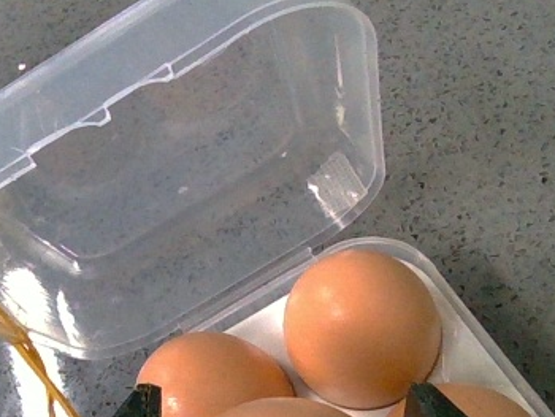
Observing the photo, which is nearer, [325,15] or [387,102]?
[325,15]

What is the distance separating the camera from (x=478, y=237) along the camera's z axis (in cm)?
22.6

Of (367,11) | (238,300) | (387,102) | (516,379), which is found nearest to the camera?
(516,379)

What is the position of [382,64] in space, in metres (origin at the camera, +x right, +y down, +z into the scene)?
(0.045, -0.063, 0.289)

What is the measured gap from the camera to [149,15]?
111 millimetres

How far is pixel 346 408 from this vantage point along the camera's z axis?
170mm

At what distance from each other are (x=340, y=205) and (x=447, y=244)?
0.187ft

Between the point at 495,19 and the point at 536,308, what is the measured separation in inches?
5.36

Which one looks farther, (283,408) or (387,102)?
(387,102)

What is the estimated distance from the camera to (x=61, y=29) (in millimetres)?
390

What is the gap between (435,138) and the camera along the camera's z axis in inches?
10.10

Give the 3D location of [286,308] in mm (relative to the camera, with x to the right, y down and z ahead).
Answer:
(2, 28, 173)

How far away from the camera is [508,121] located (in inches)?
9.86

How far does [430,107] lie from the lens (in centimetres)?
26.6

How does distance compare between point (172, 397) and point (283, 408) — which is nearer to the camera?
point (283, 408)

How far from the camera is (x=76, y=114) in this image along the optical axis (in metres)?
0.104

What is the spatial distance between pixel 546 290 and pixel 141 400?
0.158 meters

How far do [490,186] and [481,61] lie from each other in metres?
0.064

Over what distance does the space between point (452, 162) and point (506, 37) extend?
6.7 cm

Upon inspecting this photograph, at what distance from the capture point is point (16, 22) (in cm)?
41.2

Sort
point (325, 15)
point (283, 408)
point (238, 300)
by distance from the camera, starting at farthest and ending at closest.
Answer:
1. point (238, 300)
2. point (325, 15)
3. point (283, 408)

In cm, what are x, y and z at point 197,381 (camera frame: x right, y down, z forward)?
(-2.1, 4.4, 15.8)

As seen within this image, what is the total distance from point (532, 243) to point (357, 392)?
0.092m
